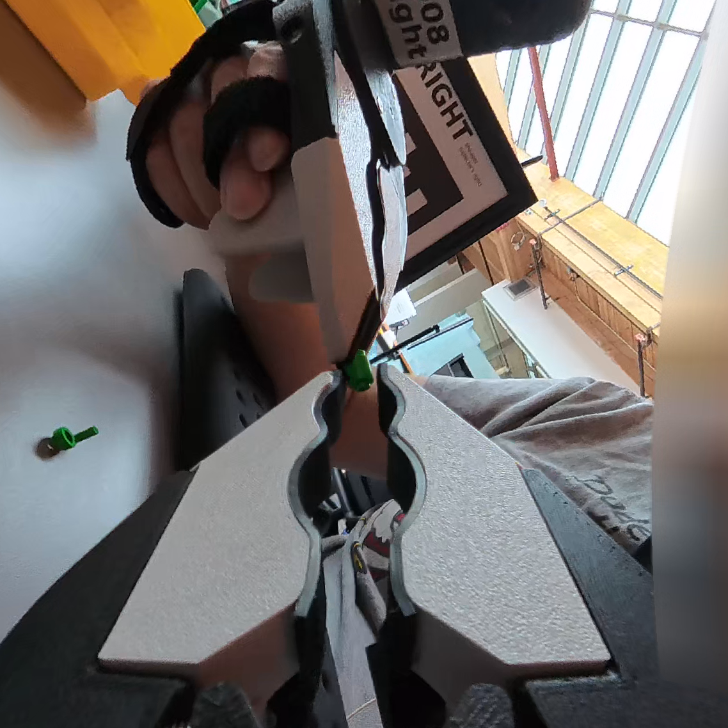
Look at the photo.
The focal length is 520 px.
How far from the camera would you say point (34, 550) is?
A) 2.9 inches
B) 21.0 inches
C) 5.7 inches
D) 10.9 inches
C) 5.7 inches
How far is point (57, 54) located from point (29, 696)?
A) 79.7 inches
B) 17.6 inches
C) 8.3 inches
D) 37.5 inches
B) 17.6 inches
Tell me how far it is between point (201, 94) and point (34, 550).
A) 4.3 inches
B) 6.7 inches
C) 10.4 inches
B) 6.7 inches
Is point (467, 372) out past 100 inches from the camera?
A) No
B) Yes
A) No
